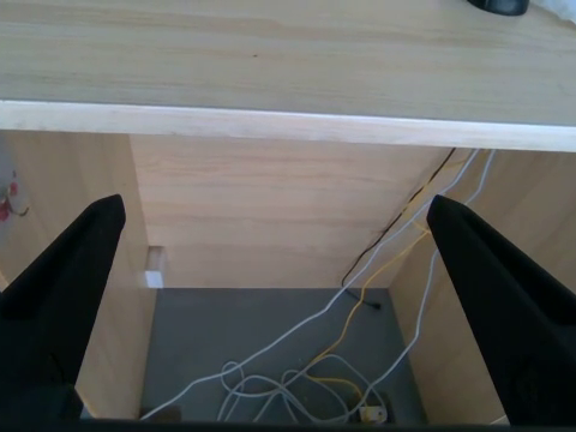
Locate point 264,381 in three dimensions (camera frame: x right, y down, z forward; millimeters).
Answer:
(-68, 465, 1095)

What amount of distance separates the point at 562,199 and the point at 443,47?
1.822 ft

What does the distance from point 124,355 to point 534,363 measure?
878 millimetres

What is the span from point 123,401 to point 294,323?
554mm

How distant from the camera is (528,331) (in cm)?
9.0

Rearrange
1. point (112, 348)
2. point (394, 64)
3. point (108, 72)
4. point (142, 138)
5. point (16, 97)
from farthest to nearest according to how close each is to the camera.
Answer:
point (142, 138) > point (112, 348) > point (394, 64) > point (108, 72) > point (16, 97)

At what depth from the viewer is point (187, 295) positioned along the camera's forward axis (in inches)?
48.10

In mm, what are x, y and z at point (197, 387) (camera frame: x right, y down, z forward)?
(-252, 474, 1057)

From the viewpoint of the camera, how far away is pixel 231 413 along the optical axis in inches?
40.53

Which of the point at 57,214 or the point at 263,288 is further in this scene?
the point at 263,288

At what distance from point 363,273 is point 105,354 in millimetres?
817

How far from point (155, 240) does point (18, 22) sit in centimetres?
84.3

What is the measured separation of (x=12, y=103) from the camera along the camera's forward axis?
18.3 cm

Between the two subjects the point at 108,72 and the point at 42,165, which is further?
the point at 42,165

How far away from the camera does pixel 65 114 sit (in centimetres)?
18.8

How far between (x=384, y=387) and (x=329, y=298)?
300 millimetres

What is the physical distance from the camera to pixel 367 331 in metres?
1.232

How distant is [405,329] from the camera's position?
1231mm

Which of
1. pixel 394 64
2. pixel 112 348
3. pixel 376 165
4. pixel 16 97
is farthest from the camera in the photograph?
pixel 376 165

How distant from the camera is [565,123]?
24.4 cm

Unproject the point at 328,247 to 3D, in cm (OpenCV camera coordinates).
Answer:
(11.2, 9.4, 115.9)

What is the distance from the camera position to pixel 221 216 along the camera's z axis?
1.017 meters

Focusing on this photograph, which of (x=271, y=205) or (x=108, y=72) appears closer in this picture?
(x=108, y=72)
